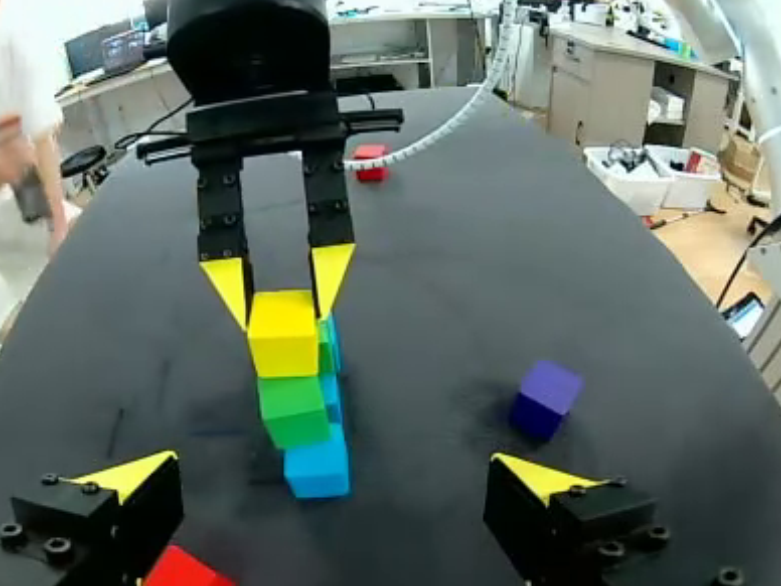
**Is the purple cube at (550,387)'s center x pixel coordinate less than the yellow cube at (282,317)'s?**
No

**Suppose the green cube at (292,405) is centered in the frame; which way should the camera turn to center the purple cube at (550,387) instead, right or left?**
Right

